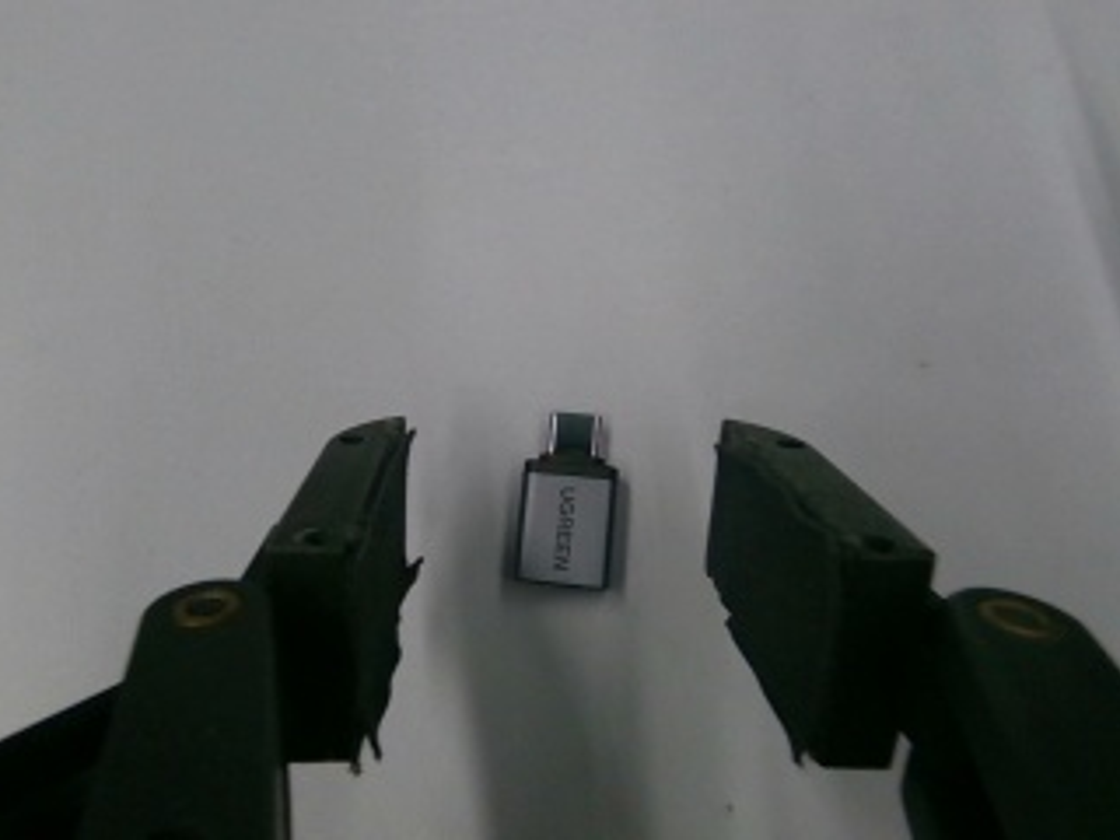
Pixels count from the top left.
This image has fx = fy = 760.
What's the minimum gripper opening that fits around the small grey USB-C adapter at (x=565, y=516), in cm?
About 1.4 centimeters across.
